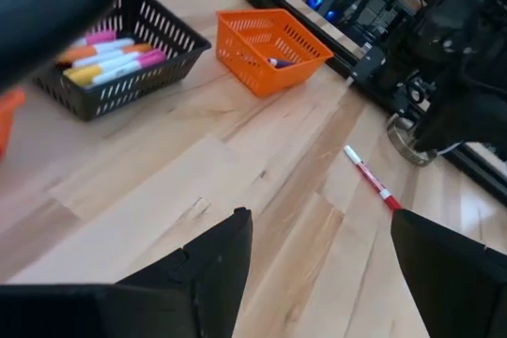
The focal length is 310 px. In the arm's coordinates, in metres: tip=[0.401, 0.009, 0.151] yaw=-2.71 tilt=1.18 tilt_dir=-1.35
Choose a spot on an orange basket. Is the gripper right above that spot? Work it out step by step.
Orange basket: at (261, 36)
Going straight down, the gripper lands: below the image
Offset right in the image ≈ -0.016 m
Offset up in the image ≈ 0.417 m
Image right, in the arm's axes = (cos(yaw), sin(yaw)) = (cos(-2.71), sin(-2.71)) = (-0.908, -0.418)
Image up, in the arm's axes = (-sin(yaw), cos(yaw)) = (0.418, -0.908)
Move = offset right × image right + offset up × image up = -0.016 × (-0.908, -0.418) + 0.417 × (0.418, -0.908) = (0.189, -0.372) m
Target = tip + move = (0.401, 0.009) + (0.189, -0.372) = (0.590, -0.363) m
Distance to move = √(0.189² + (-0.372)²) = 0.417 m
Lined up (within 0.02 m)? 0.417 ≥ 0.02, so no
